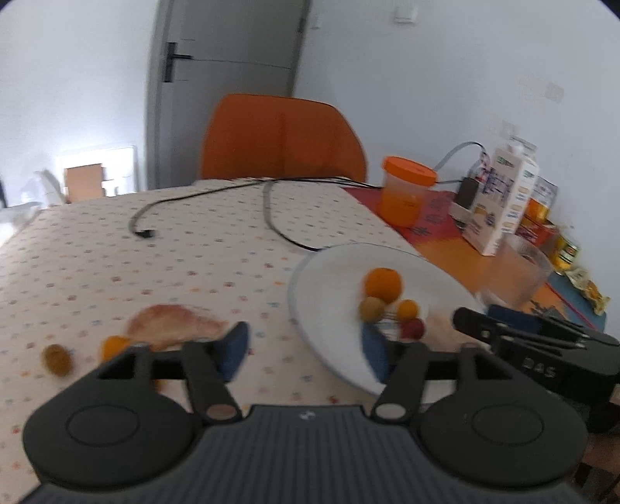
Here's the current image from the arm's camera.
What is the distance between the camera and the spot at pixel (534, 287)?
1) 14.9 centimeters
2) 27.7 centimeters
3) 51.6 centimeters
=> 2) 27.7 centimeters
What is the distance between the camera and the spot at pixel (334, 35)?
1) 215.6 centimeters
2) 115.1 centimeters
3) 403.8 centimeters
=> 2) 115.1 centimeters
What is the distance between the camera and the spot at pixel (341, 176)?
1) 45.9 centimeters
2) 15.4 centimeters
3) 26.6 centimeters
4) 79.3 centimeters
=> 4) 79.3 centimeters
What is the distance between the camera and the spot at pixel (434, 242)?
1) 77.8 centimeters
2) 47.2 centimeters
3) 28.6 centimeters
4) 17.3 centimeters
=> 2) 47.2 centimeters
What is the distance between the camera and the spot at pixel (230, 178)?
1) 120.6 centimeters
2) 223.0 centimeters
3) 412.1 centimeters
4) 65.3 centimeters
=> 4) 65.3 centimeters
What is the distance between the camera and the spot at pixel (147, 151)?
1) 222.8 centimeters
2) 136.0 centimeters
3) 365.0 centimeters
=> 2) 136.0 centimeters
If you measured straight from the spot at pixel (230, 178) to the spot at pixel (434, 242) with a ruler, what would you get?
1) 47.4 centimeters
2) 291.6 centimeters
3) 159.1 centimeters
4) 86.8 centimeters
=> 1) 47.4 centimeters
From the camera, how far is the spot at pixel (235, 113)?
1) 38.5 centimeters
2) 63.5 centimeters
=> 2) 63.5 centimeters
